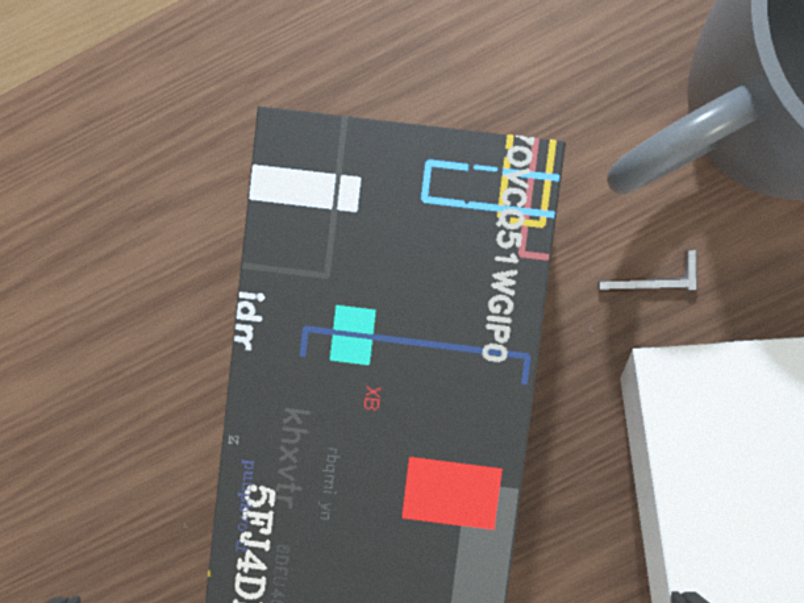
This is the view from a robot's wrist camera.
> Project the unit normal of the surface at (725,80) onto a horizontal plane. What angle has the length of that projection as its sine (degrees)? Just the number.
88
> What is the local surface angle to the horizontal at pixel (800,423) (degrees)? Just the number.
24
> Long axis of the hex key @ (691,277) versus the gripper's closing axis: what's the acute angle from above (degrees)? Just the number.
1
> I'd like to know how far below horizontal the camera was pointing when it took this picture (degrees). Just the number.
85
